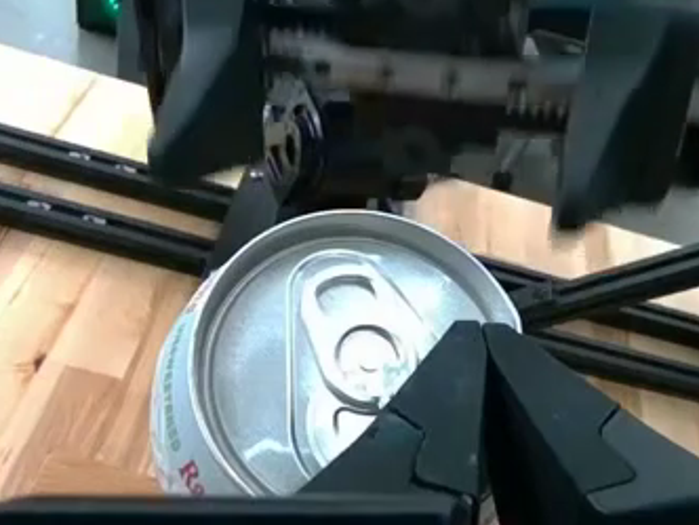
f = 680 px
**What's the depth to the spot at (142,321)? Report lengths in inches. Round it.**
Looks like 17in.

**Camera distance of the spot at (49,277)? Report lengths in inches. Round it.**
Somewhere near 18in.

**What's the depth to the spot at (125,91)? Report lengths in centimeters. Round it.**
59cm or so.

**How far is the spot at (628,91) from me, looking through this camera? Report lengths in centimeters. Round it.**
16cm from the camera.

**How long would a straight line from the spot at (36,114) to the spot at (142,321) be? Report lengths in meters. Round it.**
About 0.21m apart.

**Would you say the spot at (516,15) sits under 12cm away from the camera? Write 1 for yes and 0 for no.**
0

